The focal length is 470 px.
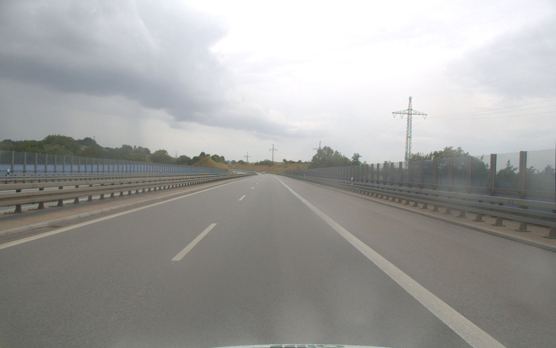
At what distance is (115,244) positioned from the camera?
32.3ft

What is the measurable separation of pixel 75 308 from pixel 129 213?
484 inches

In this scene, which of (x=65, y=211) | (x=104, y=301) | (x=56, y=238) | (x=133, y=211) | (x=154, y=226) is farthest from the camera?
(x=133, y=211)

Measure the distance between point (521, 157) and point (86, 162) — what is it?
5148cm

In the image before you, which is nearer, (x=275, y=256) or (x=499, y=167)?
(x=275, y=256)

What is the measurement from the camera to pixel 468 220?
1521cm

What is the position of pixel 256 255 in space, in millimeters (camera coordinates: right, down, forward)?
(-481, 1472, 8617)

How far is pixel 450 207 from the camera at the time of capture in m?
17.9

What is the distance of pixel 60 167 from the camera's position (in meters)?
49.1

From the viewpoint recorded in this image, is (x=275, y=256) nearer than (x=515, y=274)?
No

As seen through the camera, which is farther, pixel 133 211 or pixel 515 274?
pixel 133 211

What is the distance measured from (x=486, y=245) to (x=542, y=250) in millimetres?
1074

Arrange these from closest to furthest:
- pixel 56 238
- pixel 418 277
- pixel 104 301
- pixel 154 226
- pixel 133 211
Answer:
pixel 104 301 < pixel 418 277 < pixel 56 238 < pixel 154 226 < pixel 133 211

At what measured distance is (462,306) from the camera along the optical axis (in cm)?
549

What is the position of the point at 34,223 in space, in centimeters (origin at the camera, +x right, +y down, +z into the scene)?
(-654, 130, 1233)

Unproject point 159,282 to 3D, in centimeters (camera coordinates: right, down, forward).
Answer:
(-173, 148, 656)

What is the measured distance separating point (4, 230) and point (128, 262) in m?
4.90

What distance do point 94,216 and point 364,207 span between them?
37.8 ft

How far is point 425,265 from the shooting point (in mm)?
7927

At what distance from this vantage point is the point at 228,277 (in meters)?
6.92

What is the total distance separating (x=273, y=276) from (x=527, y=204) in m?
8.74

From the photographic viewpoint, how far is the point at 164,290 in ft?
19.9

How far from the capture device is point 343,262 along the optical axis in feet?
26.8
